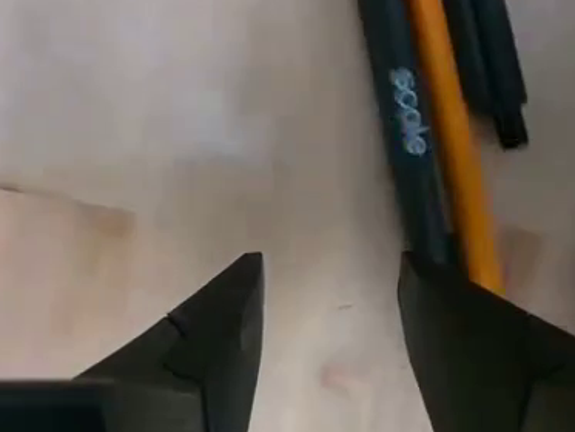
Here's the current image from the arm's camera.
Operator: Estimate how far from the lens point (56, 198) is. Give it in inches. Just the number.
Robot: 5.0
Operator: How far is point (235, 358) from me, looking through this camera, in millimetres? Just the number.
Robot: 76
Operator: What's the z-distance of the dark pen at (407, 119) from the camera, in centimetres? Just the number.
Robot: 11.5
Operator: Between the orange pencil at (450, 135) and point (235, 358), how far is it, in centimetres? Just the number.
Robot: 7.3
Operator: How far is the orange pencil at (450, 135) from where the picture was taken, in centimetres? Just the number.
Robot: 11.6
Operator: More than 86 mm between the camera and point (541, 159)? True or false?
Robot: True
